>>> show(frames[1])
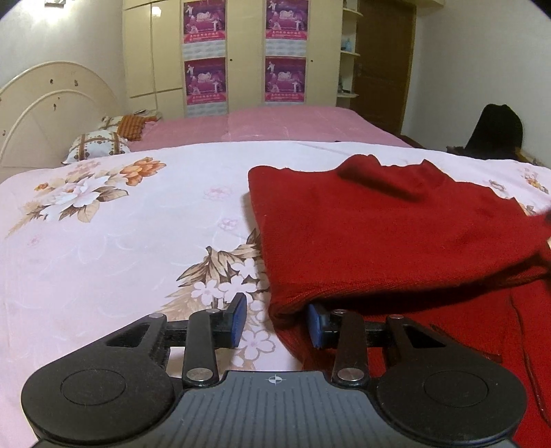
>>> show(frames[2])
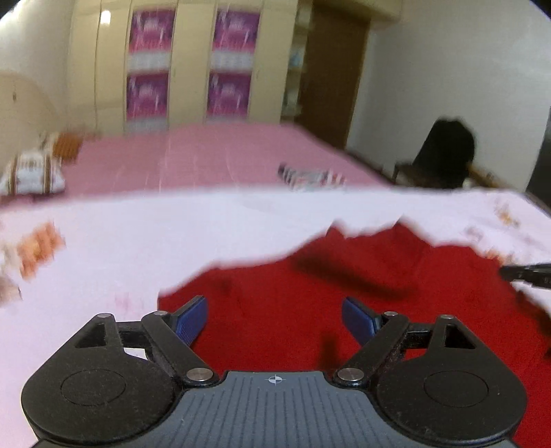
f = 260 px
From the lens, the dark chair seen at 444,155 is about 1.93 m away.
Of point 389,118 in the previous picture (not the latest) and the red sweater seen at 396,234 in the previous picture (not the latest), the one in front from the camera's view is the red sweater seen at 396,234 in the previous picture (not the latest).
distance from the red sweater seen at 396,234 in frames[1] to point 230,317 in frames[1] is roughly 0.15 m
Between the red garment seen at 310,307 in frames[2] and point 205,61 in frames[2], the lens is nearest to the red garment seen at 310,307 in frames[2].
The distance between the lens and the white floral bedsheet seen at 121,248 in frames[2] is 0.21 m.
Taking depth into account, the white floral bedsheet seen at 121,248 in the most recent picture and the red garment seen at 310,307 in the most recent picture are 0.18 m apart.
